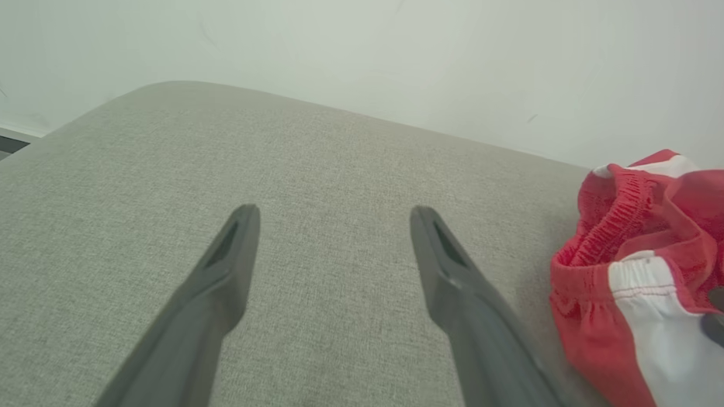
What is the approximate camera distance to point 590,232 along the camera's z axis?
0.892ft

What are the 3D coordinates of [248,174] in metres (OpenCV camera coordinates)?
(-0.095, -0.025, 0.304)

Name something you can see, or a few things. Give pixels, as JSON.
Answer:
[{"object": "garment", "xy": [662, 251]}]

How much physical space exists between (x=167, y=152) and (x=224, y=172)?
61mm

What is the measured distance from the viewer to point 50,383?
15.6cm

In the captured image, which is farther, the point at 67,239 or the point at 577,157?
the point at 577,157

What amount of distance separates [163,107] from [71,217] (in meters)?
0.196

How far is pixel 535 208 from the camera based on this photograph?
0.357 m

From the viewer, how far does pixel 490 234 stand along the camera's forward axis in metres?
0.307

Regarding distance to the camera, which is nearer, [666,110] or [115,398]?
[115,398]

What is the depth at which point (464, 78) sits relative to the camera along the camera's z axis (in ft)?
2.078

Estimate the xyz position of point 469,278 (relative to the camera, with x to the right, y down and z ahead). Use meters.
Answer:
(0.023, 0.016, 0.084)

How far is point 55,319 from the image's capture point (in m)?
0.178

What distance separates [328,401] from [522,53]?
605mm

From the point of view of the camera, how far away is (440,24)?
0.593 metres

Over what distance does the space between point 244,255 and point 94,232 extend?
0.200 metres

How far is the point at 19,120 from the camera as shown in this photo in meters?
0.692
